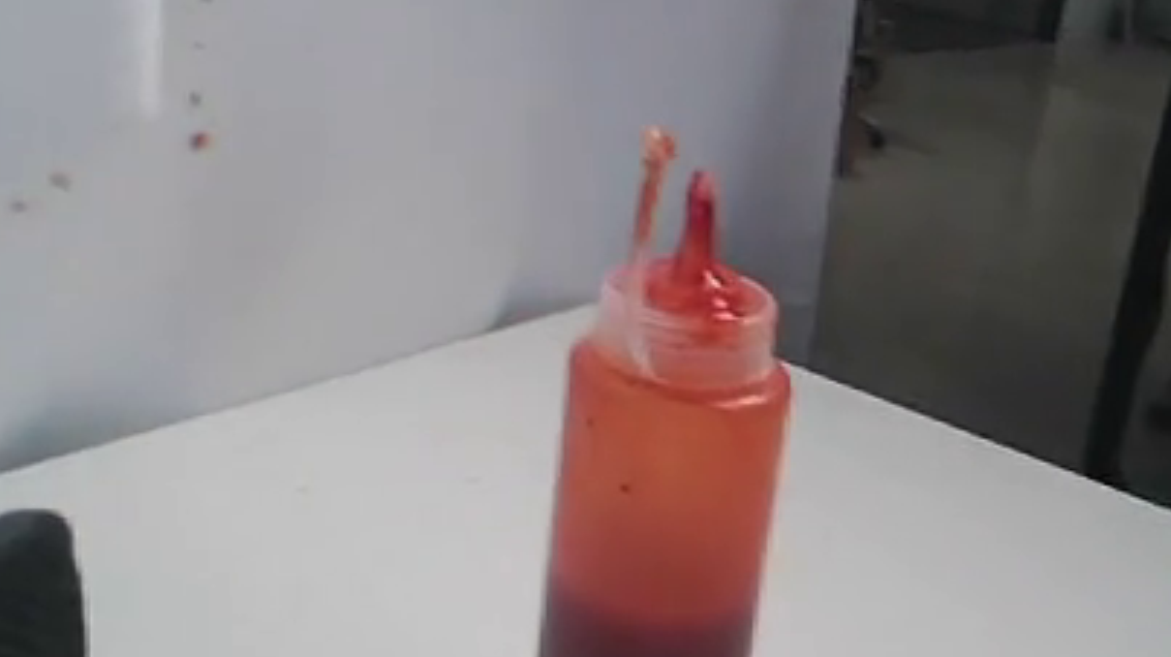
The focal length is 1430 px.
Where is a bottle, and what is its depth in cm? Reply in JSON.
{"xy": [658, 547], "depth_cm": 40.9}
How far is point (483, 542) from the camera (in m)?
0.598
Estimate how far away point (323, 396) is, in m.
0.710
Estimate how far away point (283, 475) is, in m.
0.629
